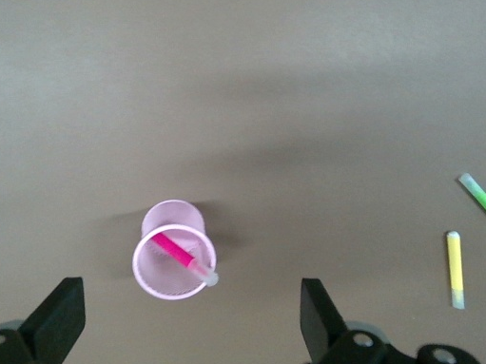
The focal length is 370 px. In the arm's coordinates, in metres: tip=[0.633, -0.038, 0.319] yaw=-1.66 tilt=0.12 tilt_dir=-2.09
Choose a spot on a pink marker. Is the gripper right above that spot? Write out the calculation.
Pink marker: pixel (172, 249)
Spot straight below the gripper: (180, 174)
Gap right in the image ≈ -0.014 m
Gap up in the image ≈ -0.079 m
Image right, in the arm's axes = (cos(yaw), sin(yaw)) = (cos(-1.66), sin(-1.66)) = (-0.089, -0.996)
Image up, in the arm's axes = (-sin(yaw), cos(yaw)) = (0.996, -0.089)
Move = gap right × image right + gap up × image up = -0.014 × (-0.089, -0.996) + (-0.079) × (0.996, -0.089) = (-0.077, 0.021) m
Target = tip + move = (0.633, -0.038) + (-0.077, 0.021) = (0.556, -0.017) m
Distance to move = √((-0.077)² + 0.021²) = 0.080 m
Lined up (within 0.02 m)? 0.080 ≥ 0.02, so no
